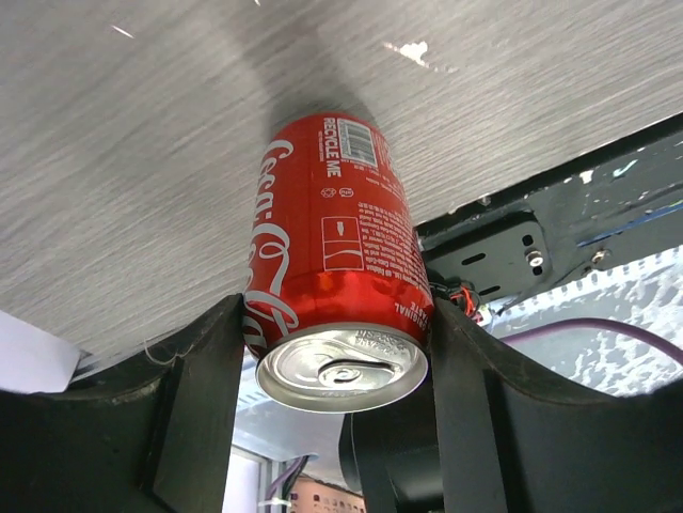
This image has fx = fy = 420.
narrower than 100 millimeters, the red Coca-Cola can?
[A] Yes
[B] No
[A]

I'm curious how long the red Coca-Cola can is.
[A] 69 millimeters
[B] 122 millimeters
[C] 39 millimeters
[B]

